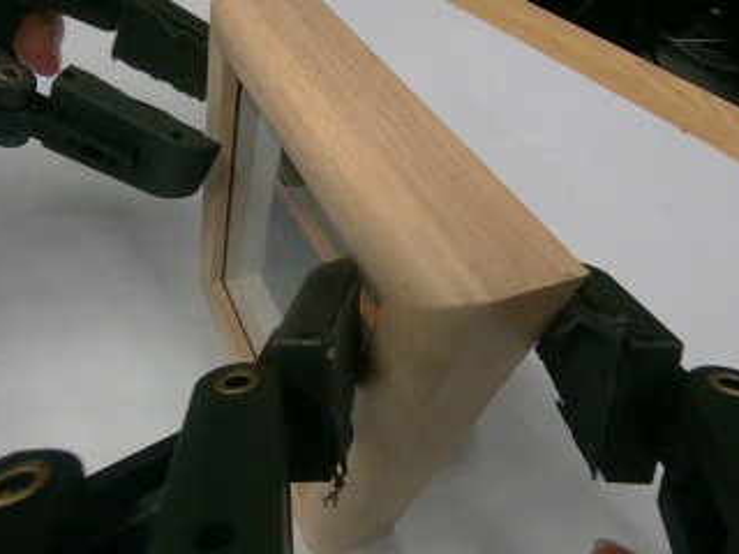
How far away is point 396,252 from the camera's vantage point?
0.235ft

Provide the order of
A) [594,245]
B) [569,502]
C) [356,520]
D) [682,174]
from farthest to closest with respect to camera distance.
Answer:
[682,174], [594,245], [569,502], [356,520]

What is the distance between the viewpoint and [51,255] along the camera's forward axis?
0.235 metres

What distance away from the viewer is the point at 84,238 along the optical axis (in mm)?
241

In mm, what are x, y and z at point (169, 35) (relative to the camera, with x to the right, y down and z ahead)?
(-62, -75, 160)

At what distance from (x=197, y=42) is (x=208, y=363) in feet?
0.379

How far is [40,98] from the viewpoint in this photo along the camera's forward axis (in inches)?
5.05

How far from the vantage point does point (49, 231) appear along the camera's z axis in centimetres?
24.3

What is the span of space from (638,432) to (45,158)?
0.305m

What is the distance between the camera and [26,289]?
0.223m

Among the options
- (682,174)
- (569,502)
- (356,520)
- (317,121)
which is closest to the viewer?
(317,121)

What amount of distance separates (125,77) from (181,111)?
0.055 metres

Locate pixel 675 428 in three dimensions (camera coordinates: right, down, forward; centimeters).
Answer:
(4.4, 2.2, 6.9)

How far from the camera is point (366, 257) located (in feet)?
0.254

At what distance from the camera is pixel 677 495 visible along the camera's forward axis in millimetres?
66

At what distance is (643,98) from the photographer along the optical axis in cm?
35.5

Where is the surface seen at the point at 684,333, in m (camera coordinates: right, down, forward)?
(0.137, 0.025, 0.208)

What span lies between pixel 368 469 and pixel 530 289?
5.3cm

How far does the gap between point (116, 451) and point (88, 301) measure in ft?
0.231

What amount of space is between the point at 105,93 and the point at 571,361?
0.127m

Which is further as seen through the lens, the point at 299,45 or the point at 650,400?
the point at 299,45

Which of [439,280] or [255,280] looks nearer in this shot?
[439,280]

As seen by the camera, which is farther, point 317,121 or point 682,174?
point 682,174
